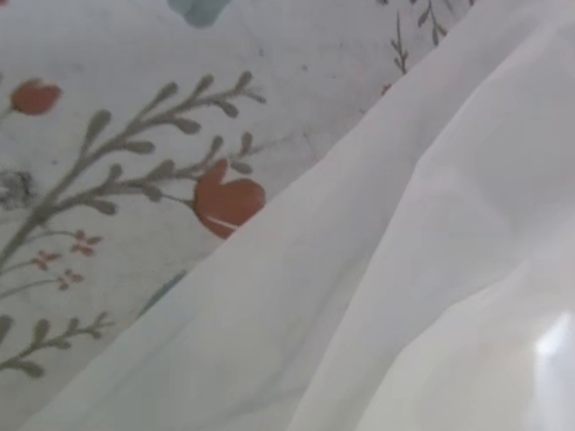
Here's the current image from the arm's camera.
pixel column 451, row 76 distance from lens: 5.8 in
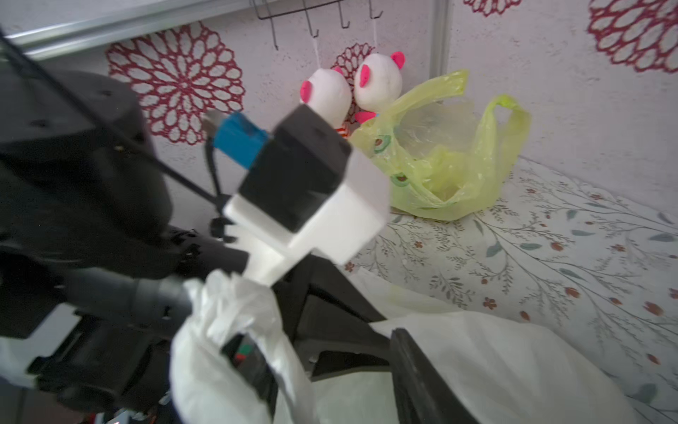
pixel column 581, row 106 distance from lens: 17.1 in
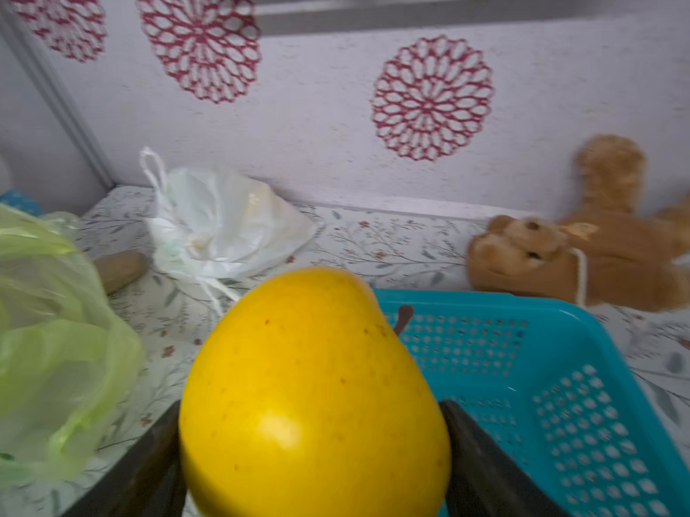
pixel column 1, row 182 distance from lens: 17.4 in
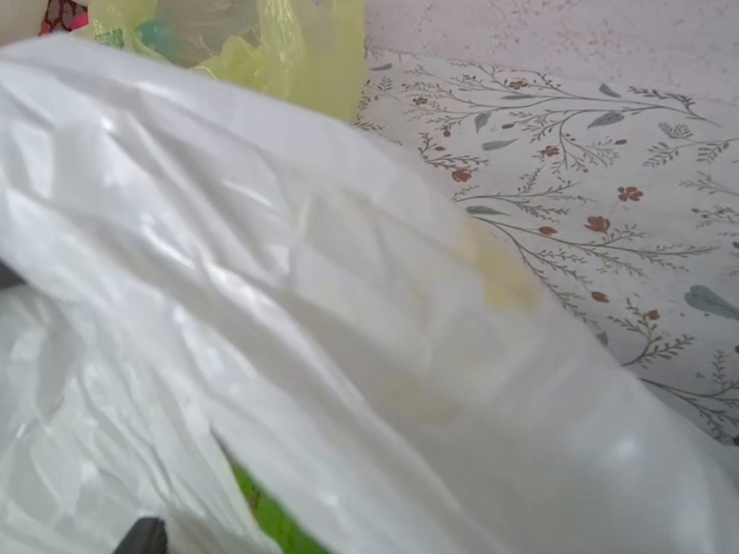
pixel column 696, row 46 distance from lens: 19.0 in
